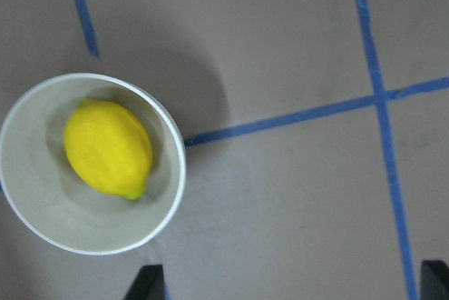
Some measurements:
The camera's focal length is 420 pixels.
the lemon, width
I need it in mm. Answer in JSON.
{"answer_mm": 73}
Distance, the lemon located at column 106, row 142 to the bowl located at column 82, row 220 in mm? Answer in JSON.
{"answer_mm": 86}
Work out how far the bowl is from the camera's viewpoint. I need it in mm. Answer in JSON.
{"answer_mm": 374}
